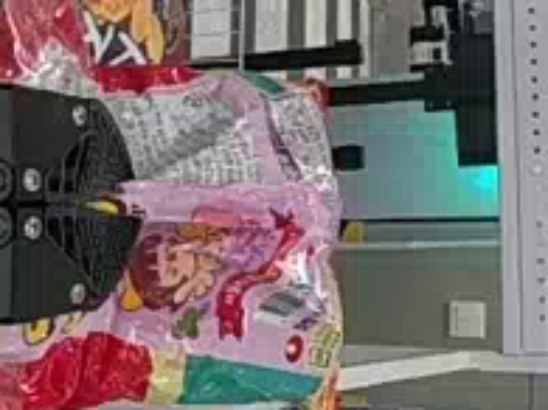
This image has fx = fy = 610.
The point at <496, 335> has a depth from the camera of 199 cm.
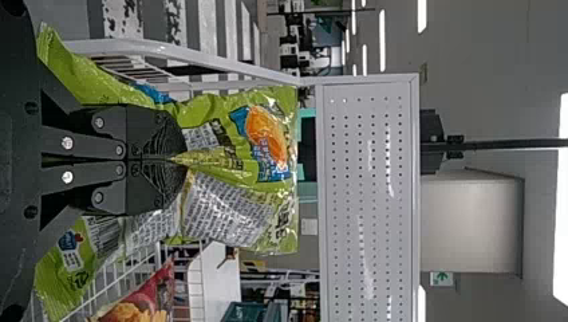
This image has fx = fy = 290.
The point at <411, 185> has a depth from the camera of 56 cm.
